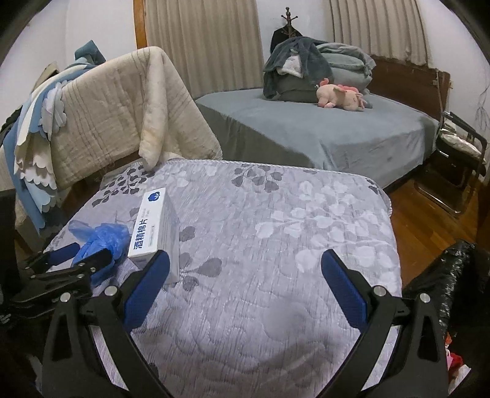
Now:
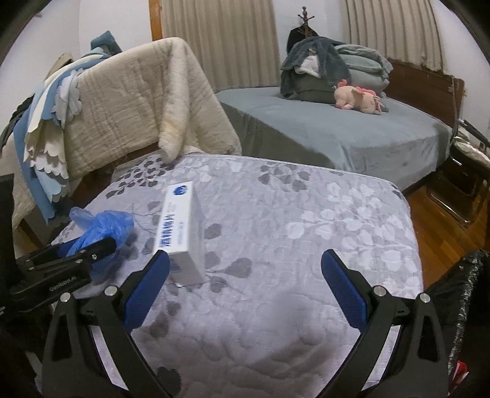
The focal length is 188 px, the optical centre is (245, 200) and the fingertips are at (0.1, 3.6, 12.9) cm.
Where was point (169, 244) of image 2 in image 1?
[141, 246]
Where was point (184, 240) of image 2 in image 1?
[154, 242]
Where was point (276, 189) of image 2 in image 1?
[248, 191]
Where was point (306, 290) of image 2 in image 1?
[273, 287]
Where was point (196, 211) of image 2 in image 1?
[169, 215]
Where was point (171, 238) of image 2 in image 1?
[143, 240]
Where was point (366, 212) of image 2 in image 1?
[339, 209]
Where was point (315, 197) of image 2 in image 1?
[286, 196]
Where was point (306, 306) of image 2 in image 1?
[272, 303]
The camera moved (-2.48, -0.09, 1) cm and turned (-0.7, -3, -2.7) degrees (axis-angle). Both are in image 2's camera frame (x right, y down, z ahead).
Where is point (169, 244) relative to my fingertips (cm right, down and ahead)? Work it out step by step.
Same point in image 1: (141, 246)
Lens distortion: too large to triangulate
Depth ~ 14.2 cm
Right of the camera ~ -6.3 cm
Down from the camera ~ 3.6 cm
From the fingertips = (right, down, depth) - fingertips = (-6.3, 3.6, 14.2) - (0.1, 3.6, 12.9) = (-6.4, 0.0, 1.3) cm
Between the fingers? no
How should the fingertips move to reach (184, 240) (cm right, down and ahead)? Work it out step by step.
Same point in image 1: (154, 242)
Lens distortion: too large to triangulate
Depth ~ 14.4 cm
Right of the camera ~ -5.0 cm
Down from the camera ~ 3.2 cm
From the fingertips = (right, down, depth) - fingertips = (-5.0, 3.2, 14.4) - (0.1, 3.6, 12.9) = (-5.1, -0.4, 1.5) cm
Between the fingers? no
